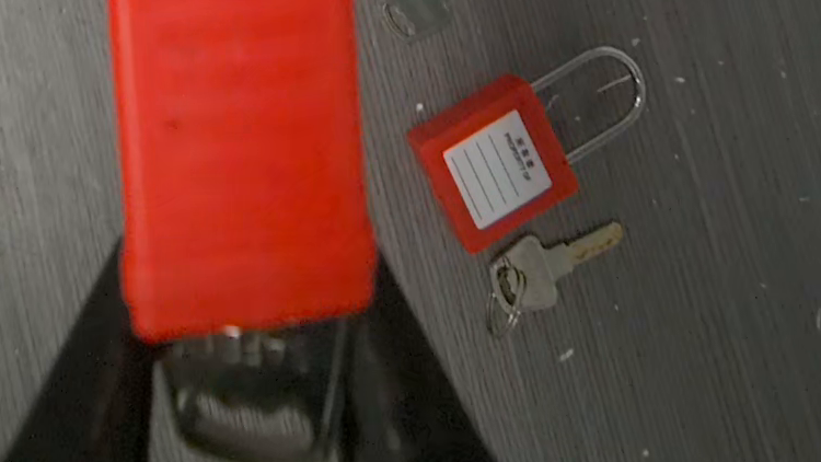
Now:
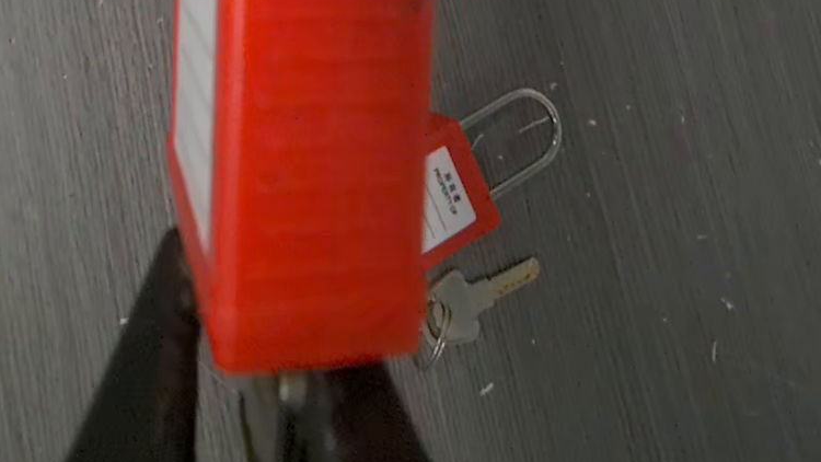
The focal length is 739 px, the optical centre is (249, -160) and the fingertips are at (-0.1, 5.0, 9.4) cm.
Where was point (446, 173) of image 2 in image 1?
[517, 138]
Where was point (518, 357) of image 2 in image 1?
[600, 323]
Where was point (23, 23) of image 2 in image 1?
out of view
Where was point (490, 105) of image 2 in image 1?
[566, 65]
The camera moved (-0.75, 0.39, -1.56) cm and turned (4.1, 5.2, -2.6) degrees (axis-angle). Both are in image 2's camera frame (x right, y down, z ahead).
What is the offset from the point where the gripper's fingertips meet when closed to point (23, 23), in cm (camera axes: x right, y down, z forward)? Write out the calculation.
Same point in image 1: out of view, so can't triangulate
Estimated depth ≈ 27.7 cm
Right of the camera ≈ -8.4 cm
Down from the camera ≈ 6.4 cm
Offset = (right, down, depth) − fingertips = (-8.4, 6.4, 27.7) − (-0.1, 5.0, 9.4) = (-8.3, 1.4, 18.3) cm
If I closed now, would that point be between the fingertips? no
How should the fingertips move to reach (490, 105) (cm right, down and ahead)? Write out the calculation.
Same point in image 1: (566, 65)
Lens distortion: small, but non-square pixels can throw off triangulation
Estimated depth ≈ 28.9 cm
Right of the camera ≈ 9.5 cm
Down from the camera ≈ 9.7 cm
Offset = (right, down, depth) − fingertips = (9.5, 9.7, 28.9) − (-0.1, 5.0, 9.4) = (9.6, 4.7, 19.5) cm
If I closed now, would that point be between the fingertips? no
